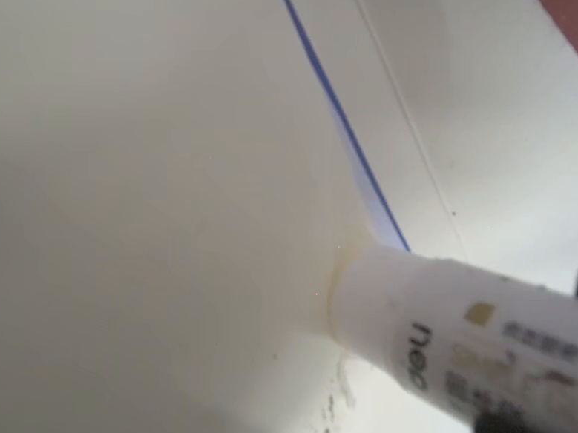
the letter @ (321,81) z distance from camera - 10 cm
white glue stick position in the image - (521,359)
